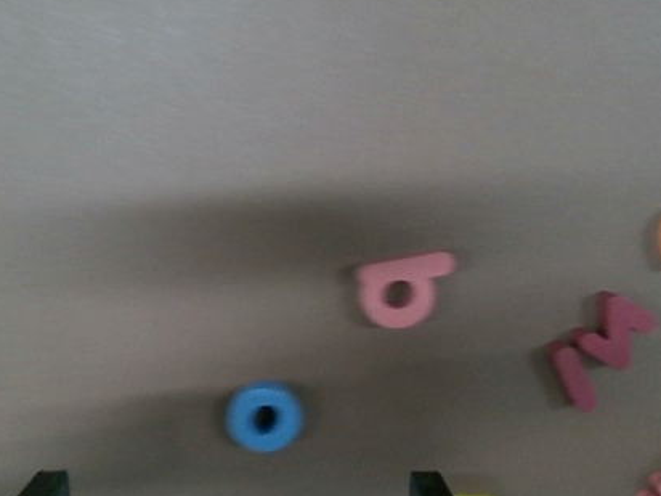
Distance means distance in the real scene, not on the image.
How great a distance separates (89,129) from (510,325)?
16.7 cm

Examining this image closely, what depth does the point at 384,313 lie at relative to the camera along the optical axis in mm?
222

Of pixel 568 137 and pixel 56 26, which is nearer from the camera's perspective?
pixel 56 26

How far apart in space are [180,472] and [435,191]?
0.458ft

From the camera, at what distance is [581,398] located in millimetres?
242

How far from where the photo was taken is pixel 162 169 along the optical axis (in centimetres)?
20.7

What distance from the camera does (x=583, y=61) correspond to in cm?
22.4

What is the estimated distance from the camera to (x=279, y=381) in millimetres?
228

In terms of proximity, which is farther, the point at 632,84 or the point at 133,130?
the point at 632,84

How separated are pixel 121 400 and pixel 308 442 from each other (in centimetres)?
7.1

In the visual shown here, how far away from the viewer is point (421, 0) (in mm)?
211

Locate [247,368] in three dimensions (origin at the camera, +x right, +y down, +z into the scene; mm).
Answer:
(-30, 44, 225)

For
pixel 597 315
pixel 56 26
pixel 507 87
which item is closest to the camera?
pixel 56 26

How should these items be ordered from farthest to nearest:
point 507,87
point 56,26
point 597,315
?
point 597,315 > point 507,87 > point 56,26

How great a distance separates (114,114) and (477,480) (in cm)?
19.3

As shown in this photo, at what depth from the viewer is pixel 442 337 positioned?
235 millimetres

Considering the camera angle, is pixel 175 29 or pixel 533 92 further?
pixel 533 92

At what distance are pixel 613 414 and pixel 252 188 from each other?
0.17 m

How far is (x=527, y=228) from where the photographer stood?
0.23 meters

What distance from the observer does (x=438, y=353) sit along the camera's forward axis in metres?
0.24

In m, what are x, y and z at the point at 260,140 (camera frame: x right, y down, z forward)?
(-0.024, -0.037, 0.211)

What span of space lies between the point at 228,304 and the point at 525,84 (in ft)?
0.42

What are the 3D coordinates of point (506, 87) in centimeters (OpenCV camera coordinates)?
(6.1, -5.6, 22.1)
